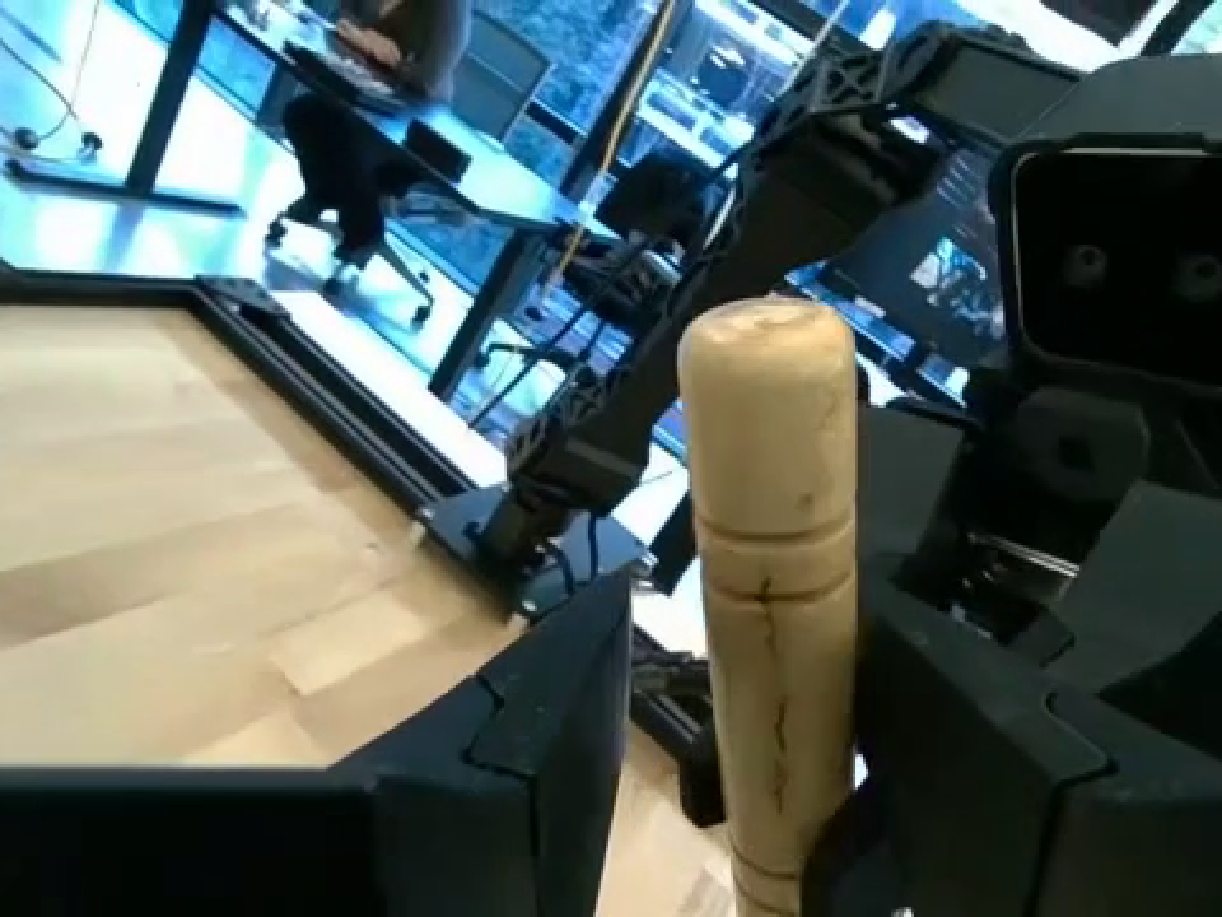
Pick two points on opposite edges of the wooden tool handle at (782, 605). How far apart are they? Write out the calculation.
Real size ≈ 1.6 cm
Edges: (707, 610), (854, 602)
Size in pixels = √((854 - 707)² + (610 - 602)²) = 147 px
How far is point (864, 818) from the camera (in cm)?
9.8
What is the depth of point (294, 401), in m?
0.69
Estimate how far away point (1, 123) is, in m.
2.59
